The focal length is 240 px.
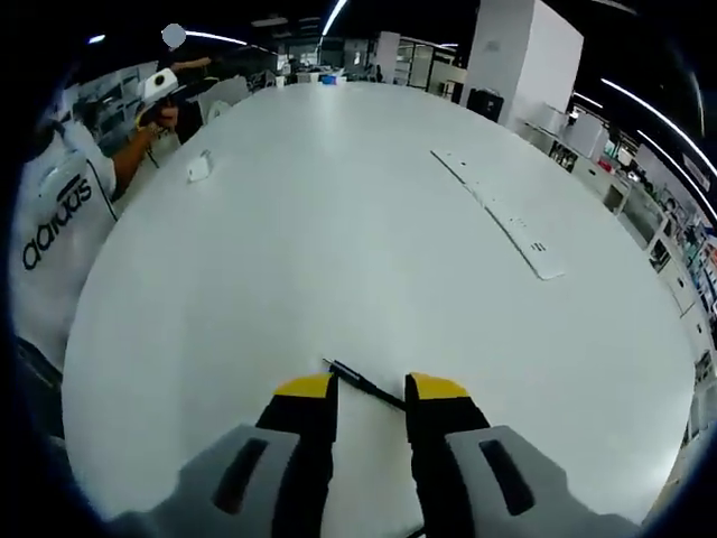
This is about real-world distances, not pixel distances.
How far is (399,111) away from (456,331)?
2.359 feet

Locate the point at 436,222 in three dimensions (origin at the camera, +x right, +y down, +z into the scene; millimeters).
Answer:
(69, -54, 239)

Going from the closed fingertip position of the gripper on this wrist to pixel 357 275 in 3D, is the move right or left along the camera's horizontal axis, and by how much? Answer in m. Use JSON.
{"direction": "left", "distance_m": 0.022}

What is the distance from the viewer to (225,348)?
134 millimetres

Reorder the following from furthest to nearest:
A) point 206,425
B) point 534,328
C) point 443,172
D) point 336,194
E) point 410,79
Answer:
point 410,79 → point 443,172 → point 336,194 → point 534,328 → point 206,425

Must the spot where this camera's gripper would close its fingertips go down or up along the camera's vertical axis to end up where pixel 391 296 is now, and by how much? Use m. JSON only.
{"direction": "up", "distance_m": 0.038}

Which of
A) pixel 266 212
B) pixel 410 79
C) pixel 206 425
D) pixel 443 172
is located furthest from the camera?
pixel 410 79

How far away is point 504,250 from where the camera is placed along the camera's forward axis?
0.224 meters

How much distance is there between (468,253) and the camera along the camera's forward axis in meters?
0.214

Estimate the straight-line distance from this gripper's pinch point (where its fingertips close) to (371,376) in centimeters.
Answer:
1.6

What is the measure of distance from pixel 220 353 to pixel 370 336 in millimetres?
105

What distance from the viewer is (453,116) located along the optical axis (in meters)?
0.720

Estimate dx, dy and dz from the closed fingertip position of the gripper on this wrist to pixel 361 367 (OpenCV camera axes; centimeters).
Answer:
(-1.7, 0.3, 1.1)

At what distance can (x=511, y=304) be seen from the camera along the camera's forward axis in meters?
0.179

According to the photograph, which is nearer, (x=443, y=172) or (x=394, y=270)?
(x=394, y=270)

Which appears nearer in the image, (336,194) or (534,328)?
(534,328)

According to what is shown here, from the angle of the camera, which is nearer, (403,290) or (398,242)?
(403,290)

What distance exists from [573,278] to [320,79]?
1.933 meters

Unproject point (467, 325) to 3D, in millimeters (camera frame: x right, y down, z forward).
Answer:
(72, 39, 164)

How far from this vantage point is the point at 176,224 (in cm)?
20.7

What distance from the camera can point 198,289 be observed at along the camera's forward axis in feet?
0.520

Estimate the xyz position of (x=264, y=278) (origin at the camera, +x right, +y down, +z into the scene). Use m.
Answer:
(-0.084, 0.004, 0.174)

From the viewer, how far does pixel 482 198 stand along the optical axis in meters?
0.290

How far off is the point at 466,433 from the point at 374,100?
0.999 m

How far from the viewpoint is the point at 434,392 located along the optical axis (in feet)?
0.290

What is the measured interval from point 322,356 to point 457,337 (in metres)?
0.094

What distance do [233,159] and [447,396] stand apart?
426 millimetres
